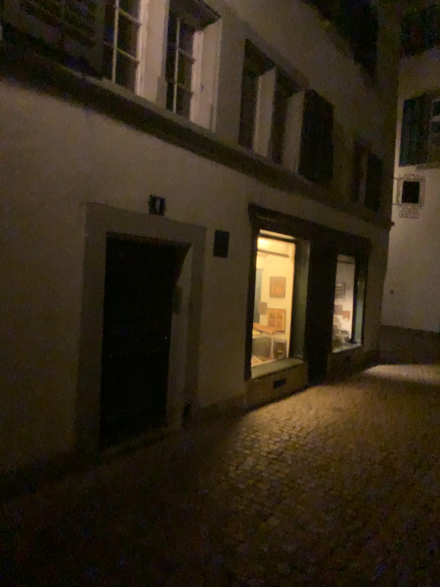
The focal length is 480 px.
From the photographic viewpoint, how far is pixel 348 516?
3471 mm

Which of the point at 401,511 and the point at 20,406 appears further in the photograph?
the point at 401,511

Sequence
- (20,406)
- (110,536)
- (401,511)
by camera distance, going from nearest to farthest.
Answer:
(110,536) → (20,406) → (401,511)

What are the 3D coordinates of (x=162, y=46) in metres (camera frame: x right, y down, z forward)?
(-0.50, -2.14, 4.30)

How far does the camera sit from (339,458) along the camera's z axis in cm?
453

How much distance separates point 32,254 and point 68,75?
4.12ft

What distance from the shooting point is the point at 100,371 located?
4098mm

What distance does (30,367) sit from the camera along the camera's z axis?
3293 mm

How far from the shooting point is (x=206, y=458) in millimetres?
4262

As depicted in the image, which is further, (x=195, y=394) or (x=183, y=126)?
(x=195, y=394)

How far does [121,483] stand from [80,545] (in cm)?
85

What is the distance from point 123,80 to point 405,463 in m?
4.23

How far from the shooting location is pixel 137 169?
13.3ft

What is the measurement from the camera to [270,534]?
314cm

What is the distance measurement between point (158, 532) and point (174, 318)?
7.19ft

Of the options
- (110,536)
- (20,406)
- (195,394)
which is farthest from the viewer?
(195,394)

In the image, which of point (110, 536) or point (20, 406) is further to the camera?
point (20, 406)

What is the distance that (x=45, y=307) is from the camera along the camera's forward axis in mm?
3381

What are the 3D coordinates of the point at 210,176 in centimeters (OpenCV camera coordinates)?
(-8, -111, 489)

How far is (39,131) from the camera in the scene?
127 inches

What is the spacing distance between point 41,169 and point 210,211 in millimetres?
2003

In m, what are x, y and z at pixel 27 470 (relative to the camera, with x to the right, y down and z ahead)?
(-1.31, 1.25, 3.33)

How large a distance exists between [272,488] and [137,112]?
10.5 feet
